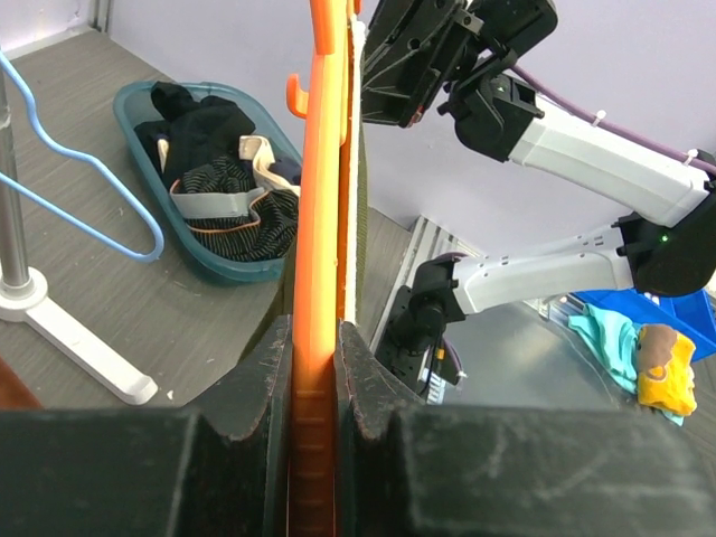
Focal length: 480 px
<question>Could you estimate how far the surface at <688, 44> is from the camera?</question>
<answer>68.1 centimetres</answer>
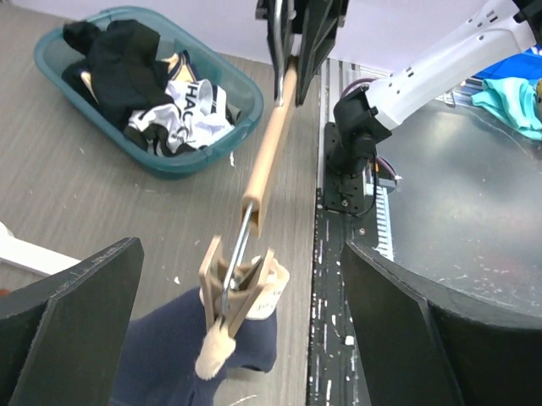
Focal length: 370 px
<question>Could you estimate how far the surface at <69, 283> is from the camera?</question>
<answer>9.2 centimetres</answer>
